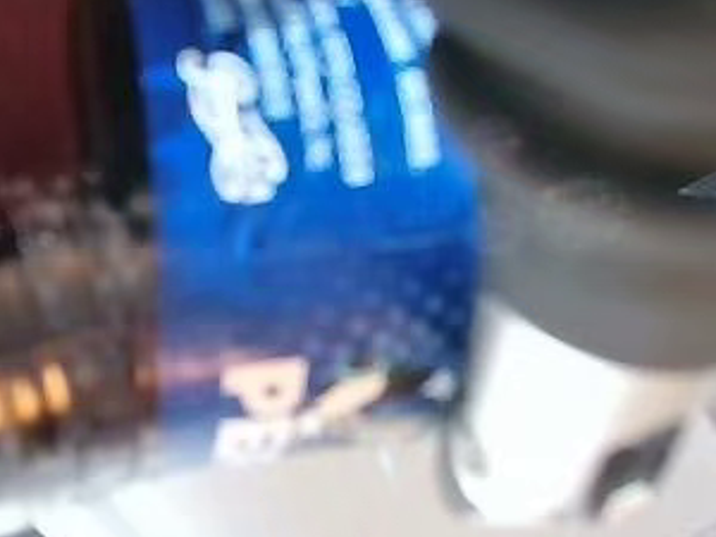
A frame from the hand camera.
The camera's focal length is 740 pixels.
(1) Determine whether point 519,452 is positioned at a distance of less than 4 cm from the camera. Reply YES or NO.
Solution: NO.
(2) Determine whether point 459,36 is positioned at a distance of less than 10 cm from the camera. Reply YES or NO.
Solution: YES.
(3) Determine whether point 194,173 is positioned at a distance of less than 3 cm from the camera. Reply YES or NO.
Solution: NO.
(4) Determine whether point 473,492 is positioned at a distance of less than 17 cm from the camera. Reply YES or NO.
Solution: YES.
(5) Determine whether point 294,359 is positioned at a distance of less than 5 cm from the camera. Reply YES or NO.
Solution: NO.
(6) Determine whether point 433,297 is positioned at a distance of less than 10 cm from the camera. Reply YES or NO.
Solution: YES.
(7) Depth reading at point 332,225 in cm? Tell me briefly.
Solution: Approximately 7.7 cm.
